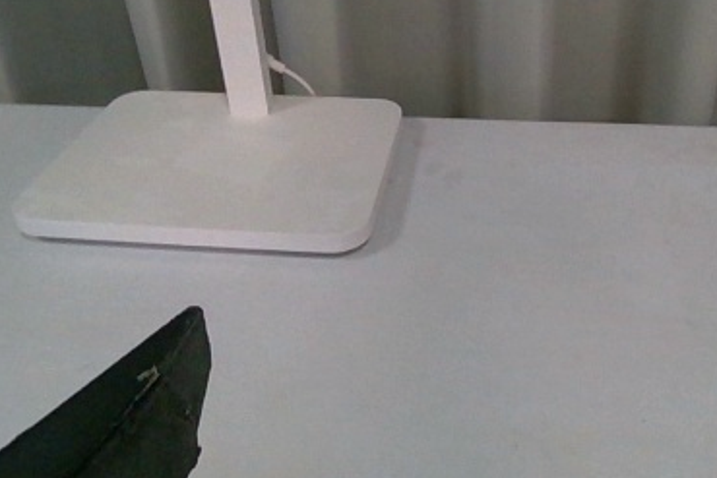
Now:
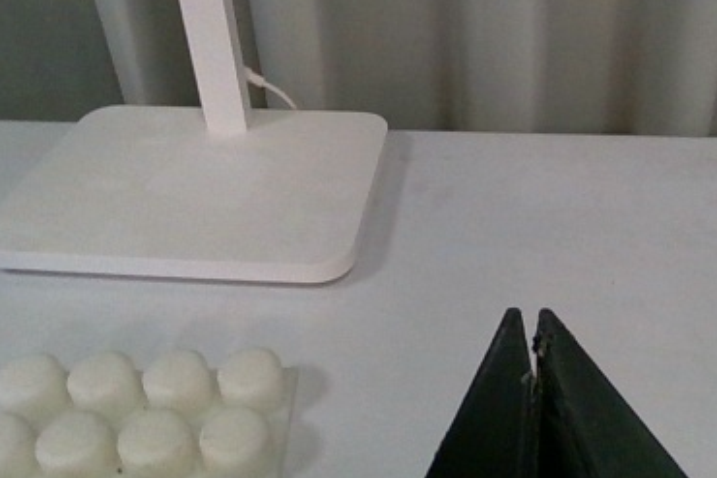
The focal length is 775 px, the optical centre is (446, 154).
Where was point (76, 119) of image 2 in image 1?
[105, 103]
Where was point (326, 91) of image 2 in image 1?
[342, 78]
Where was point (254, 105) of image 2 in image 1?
[275, 91]
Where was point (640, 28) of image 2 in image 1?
[644, 21]
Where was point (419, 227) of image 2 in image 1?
[432, 205]
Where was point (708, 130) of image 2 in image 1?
[709, 119]
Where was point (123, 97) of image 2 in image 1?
[147, 84]
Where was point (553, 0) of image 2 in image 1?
out of view
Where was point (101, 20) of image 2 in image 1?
[129, 9]
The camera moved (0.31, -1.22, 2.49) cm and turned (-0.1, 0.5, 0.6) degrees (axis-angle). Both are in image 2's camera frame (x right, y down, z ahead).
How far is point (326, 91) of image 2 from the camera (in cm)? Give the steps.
In image 1: (342, 78)
Lens distortion: small
With the camera's turn undone = (342, 78) rotated by (0.1, -0.5, -0.6) degrees = (334, 78)
Parallax in y = 78 - 91 = -13 px
Pixels from centre = 78 - 154 = -76 px
Depth = (focal length * move down - pixels from centre * move ahead) / parallax = (775 * (-1.22) - (-76) * 2.49) / (-13) = (-945.5 - (-189.24)) / (-13) = -756.26 / (-13) = 58.2 cm
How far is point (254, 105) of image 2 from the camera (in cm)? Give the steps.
In image 1: (275, 91)
Lens distortion: small
With the camera's turn undone = (275, 91) rotated by (0.1, -0.5, -0.6) degrees = (267, 91)
Parallax in y = 91 - 105 = -14 px
Pixels from centre = 91 - 154 = -63 px
Depth = (focal length * move down - pixels from centre * move ahead) / parallax = (775 * (-1.22) - (-63) * 2.49) / (-14) = (-945.5 - (-156.87)) / (-14) = -788.63 / (-14) = 56.3 cm
